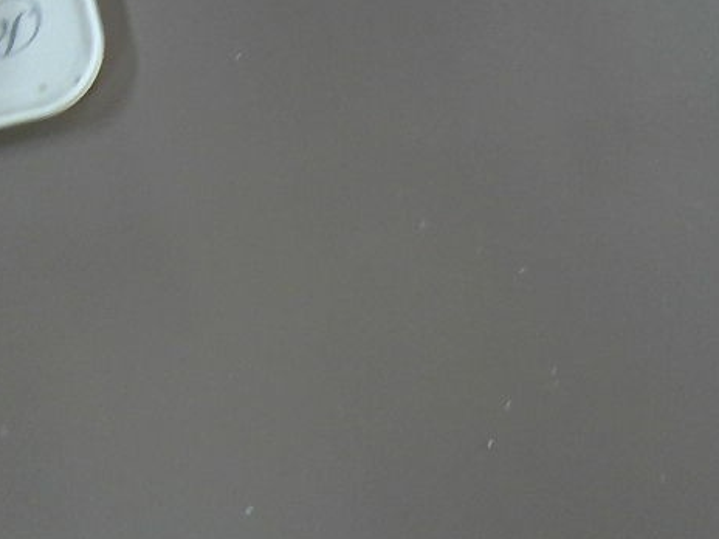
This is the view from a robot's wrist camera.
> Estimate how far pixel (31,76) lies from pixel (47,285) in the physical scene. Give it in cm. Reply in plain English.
Just about 9.6 cm.
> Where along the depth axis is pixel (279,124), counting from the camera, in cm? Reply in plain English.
Its depth is about 32.4 cm.
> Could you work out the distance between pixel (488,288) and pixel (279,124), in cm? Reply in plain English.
roughly 11.9 cm
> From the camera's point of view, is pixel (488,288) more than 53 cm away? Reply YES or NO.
NO
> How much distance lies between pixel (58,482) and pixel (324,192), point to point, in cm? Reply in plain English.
About 17.6 cm.
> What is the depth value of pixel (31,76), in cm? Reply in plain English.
33.1 cm or so.
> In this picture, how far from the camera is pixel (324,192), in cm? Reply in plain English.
About 32.2 cm from the camera.
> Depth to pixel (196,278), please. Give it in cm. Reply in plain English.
32.7 cm.
